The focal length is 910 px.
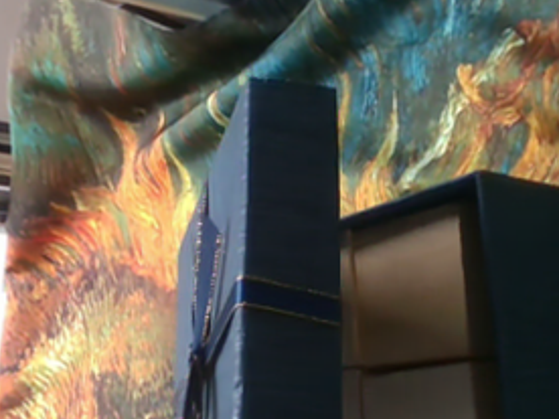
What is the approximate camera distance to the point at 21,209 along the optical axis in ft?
2.35

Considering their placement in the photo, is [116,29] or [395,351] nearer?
[395,351]

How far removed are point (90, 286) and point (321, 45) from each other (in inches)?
12.79

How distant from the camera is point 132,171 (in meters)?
0.67

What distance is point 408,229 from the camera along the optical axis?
36.5 centimetres

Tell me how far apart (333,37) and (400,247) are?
0.501 feet

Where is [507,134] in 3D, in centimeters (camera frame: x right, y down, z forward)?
(10.2, -3.3, 40.7)

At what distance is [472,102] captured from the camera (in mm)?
422

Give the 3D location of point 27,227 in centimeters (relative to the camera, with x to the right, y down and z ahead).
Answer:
(-19.8, 1.4, 72.3)

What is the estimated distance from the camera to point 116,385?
67.1 centimetres

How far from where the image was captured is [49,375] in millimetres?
740

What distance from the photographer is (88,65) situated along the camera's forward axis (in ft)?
2.05

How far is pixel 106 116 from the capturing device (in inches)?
26.77

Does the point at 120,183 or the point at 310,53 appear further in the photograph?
the point at 120,183

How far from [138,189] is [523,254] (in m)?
0.39

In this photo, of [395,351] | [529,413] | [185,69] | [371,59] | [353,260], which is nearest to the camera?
[529,413]

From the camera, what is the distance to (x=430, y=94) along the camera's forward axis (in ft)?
1.46

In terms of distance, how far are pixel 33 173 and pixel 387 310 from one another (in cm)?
41.0

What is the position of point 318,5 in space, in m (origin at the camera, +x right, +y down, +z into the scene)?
(0.020, -0.104, 0.466)

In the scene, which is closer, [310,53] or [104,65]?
[310,53]

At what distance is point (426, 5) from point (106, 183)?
0.34m

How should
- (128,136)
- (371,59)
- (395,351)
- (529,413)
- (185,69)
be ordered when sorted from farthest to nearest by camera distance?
(128,136) > (185,69) > (371,59) > (395,351) > (529,413)

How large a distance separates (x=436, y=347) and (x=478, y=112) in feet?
0.42
